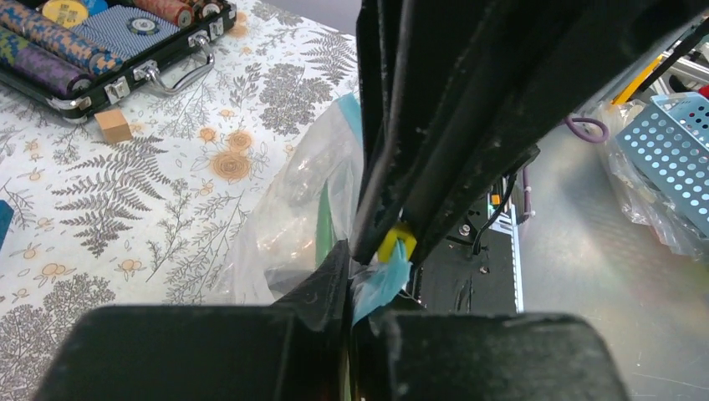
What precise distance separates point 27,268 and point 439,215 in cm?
38.4

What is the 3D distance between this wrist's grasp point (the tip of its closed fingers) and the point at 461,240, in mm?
324

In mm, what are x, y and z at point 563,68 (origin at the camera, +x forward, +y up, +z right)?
(63, 24, 37)

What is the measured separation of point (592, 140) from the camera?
63.4 cm

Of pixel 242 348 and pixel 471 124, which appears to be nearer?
pixel 242 348

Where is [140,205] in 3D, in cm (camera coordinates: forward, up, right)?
(37.0, -0.1, -22.4)

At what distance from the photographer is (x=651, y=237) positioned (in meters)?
0.549

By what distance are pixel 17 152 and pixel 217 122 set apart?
20.2cm

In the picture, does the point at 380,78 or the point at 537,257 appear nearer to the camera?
the point at 380,78

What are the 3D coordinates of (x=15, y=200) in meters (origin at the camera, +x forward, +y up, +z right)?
(0.341, 0.004, -0.326)

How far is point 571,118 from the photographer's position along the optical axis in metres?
0.650

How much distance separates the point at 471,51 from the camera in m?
0.063

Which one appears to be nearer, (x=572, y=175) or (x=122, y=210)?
(x=122, y=210)

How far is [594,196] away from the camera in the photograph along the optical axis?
1.865ft

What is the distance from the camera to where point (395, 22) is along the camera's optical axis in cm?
8.5

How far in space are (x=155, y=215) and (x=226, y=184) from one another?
0.263 feet

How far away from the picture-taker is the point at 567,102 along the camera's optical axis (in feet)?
0.219

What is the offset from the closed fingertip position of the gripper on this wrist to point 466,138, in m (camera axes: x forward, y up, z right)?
(-0.072, 0.033, 0.026)

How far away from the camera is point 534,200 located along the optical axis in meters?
0.528

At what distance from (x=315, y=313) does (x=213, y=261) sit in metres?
0.314

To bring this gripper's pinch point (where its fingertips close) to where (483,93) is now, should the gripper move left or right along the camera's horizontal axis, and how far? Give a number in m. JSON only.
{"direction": "right", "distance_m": 0.028}

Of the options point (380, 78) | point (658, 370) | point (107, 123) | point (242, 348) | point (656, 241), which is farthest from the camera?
point (656, 241)

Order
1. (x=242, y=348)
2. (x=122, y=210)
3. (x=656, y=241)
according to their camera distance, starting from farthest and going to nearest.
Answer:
(x=656, y=241) > (x=122, y=210) > (x=242, y=348)

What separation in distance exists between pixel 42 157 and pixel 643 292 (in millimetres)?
746

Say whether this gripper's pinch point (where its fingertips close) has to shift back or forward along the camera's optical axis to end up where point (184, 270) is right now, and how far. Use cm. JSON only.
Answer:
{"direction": "forward", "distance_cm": 19.6}

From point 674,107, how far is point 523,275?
47.1 cm

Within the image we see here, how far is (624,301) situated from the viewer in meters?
0.465
